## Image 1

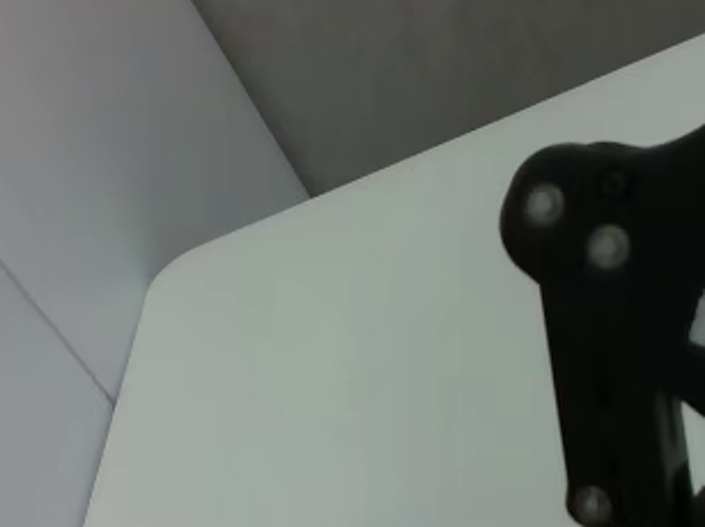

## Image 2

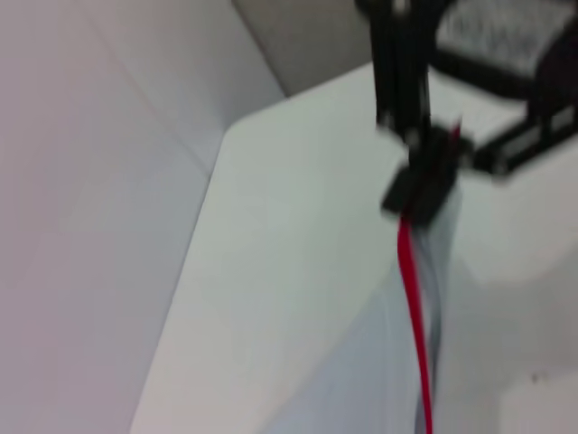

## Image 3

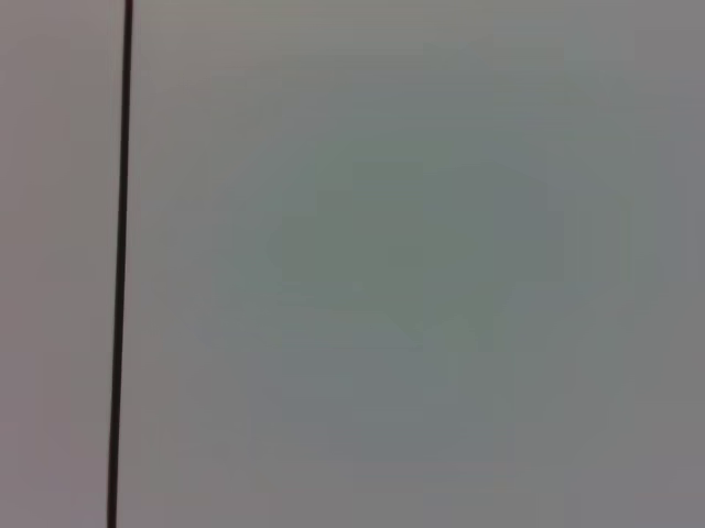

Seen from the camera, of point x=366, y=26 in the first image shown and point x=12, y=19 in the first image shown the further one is point x=366, y=26 in the first image shown.
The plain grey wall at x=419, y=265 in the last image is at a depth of 12.3 inches.
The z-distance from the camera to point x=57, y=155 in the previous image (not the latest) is 17.2 inches.
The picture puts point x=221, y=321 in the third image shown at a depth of 12.1 inches.
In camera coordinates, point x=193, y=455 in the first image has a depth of 23.6 inches.
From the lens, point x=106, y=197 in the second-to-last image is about 18.7 inches away.
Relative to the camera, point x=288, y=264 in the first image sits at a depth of 26.7 inches.
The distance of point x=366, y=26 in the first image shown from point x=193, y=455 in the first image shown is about 13.2 inches.
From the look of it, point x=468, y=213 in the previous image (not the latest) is 16.4 inches from the camera.
